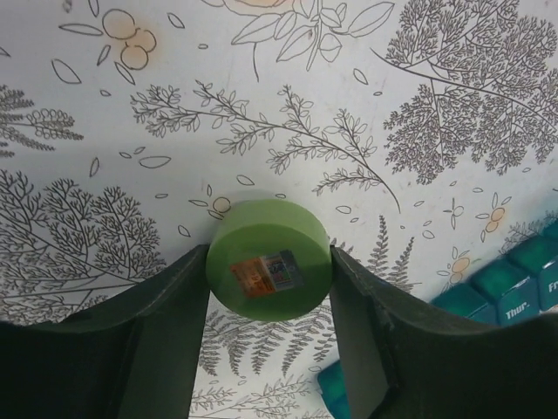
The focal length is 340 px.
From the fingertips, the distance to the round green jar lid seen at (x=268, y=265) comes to 18 millimetres.
